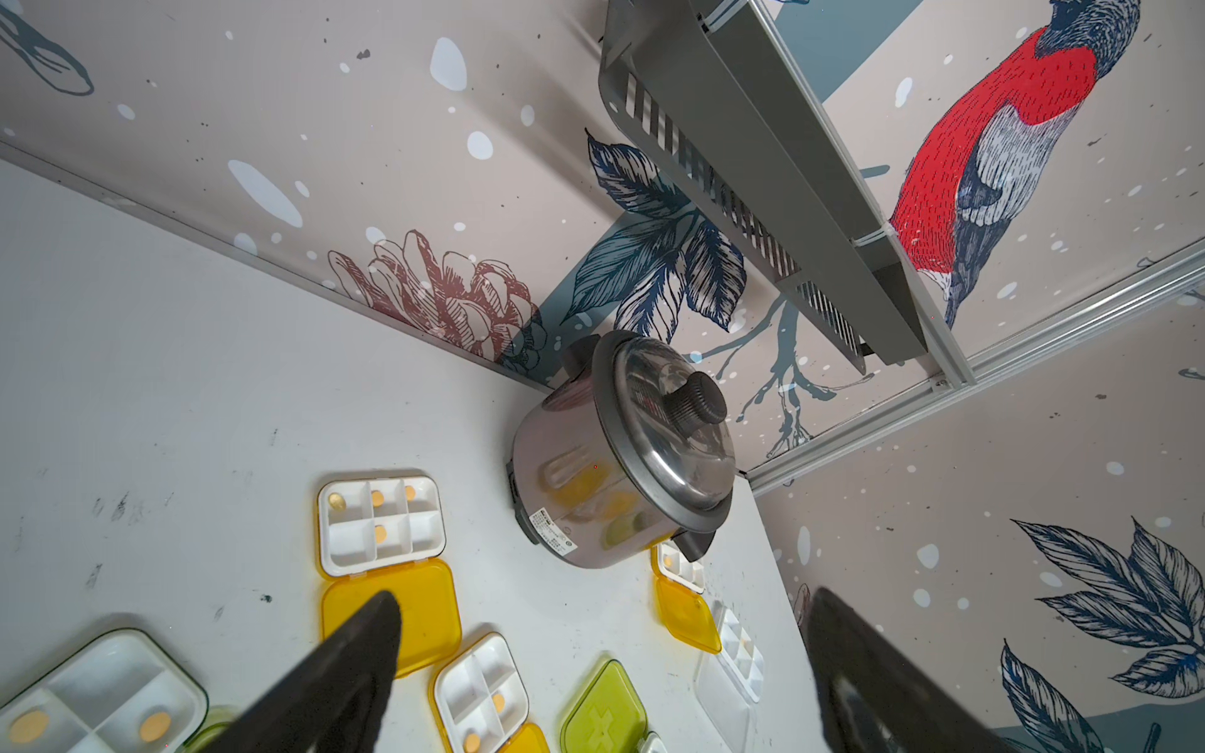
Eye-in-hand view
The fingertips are 11.6 in off the tabletop.
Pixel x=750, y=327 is 9.1 in above the tabletop.
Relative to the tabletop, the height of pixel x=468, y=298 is 1.9 in.
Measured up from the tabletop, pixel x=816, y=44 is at 17.6 in.
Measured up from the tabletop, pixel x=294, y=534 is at 0.0 in.
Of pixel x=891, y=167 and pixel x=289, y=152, pixel x=891, y=167 is higher.
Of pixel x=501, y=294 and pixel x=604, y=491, pixel x=604, y=491 is higher.
